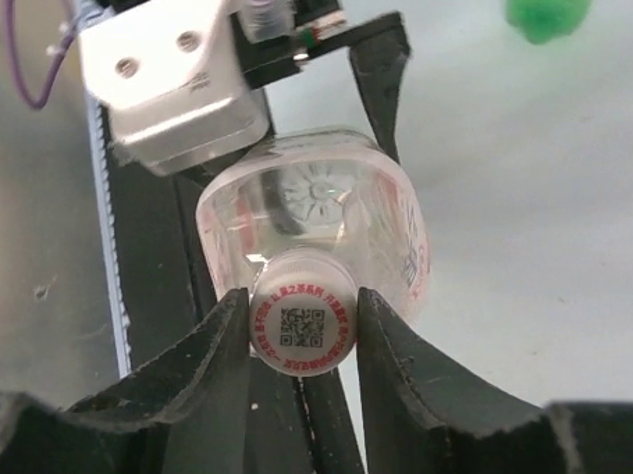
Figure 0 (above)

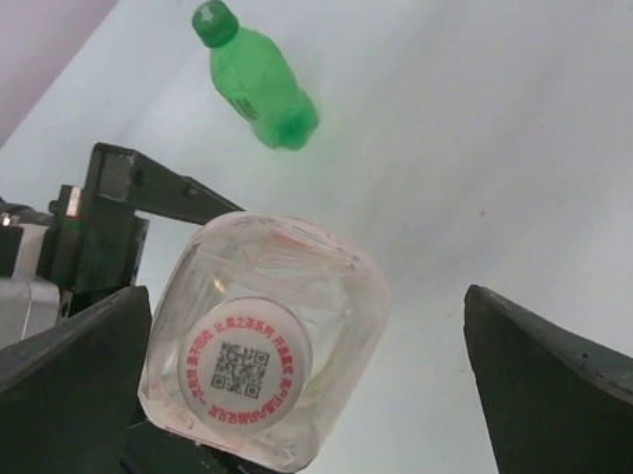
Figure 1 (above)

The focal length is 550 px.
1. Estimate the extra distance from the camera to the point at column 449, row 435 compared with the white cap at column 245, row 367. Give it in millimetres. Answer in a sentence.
From the viewpoint, the point at column 449, row 435 is farther than the white cap at column 245, row 367 by approximately 245 mm.
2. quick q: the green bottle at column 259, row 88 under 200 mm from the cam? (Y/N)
N
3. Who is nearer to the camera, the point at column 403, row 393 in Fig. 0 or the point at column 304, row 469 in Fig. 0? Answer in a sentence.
Comparing the point at column 403, row 393 in Fig. 0 and the point at column 304, row 469 in Fig. 0, the smaller distance from the camera belongs to the point at column 403, row 393 in Fig. 0.
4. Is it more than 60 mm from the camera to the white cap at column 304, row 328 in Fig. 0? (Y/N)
Y
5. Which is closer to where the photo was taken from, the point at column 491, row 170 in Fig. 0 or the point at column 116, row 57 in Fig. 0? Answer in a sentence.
In the comparison between the point at column 491, row 170 in Fig. 0 and the point at column 116, row 57 in Fig. 0, the closer to the camera is the point at column 116, row 57 in Fig. 0.
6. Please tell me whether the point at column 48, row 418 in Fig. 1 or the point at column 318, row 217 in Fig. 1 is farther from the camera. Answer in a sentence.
Between the point at column 48, row 418 in Fig. 1 and the point at column 318, row 217 in Fig. 1, the more distant from the lens is the point at column 318, row 217 in Fig. 1.
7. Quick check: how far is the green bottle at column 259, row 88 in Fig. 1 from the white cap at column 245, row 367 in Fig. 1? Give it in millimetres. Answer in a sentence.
The real-world distance between the green bottle at column 259, row 88 in Fig. 1 and the white cap at column 245, row 367 in Fig. 1 is approximately 342 mm.
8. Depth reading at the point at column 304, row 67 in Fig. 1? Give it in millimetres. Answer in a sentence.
The distance from the camera to the point at column 304, row 67 in Fig. 1 is 561 mm.
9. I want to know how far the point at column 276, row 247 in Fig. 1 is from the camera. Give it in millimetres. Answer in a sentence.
The camera sees the point at column 276, row 247 in Fig. 1 at a depth of 178 mm.
